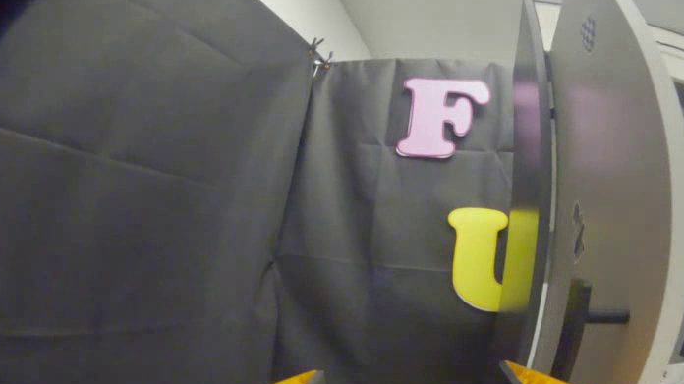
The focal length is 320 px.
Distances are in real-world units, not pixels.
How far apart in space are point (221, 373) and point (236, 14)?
123.2 cm

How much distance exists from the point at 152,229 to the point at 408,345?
81.2 cm

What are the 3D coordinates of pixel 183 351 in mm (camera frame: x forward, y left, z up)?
(649, 446, -445)

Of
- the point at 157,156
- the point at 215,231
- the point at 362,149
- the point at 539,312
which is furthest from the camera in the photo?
the point at 362,149

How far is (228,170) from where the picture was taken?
2.864 ft

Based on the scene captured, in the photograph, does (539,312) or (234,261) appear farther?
(234,261)

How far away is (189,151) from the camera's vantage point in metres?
0.748

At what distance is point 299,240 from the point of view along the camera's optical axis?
1.046 metres

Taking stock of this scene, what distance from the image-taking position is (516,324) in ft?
1.161

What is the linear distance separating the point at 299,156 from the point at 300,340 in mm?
731

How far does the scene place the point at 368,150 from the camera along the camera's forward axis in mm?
1069

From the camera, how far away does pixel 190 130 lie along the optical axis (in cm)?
74.7

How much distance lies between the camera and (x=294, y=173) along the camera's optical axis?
1.130m

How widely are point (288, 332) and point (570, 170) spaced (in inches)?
38.93

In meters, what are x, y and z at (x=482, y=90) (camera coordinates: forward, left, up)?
(1.006, -0.486, 0.432)

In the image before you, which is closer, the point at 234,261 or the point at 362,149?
the point at 234,261

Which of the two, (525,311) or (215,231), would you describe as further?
(215,231)

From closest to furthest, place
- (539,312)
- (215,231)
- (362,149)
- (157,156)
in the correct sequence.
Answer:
(539,312) → (157,156) → (215,231) → (362,149)

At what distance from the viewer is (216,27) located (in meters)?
0.764

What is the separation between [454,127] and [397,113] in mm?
213

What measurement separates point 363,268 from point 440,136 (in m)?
0.558

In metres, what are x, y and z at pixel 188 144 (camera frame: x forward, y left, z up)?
(0.745, 0.407, 0.145)

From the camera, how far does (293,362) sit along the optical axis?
3.038 ft
